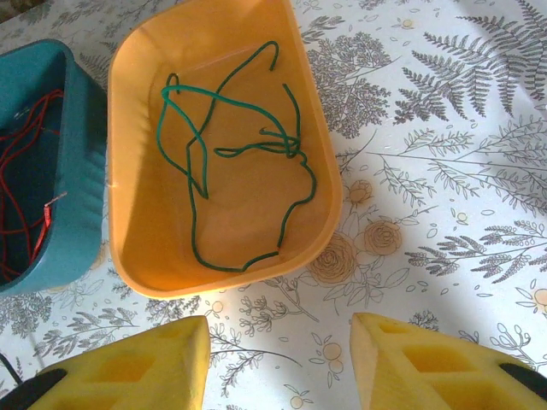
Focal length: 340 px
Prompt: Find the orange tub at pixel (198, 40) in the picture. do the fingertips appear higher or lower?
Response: Lower

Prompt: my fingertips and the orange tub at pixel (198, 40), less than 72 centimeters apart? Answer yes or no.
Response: Yes

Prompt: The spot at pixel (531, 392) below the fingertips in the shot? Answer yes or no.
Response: Yes

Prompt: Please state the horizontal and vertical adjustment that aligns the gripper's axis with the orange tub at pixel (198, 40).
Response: Left by 7.2 centimeters, up by 8.0 centimeters

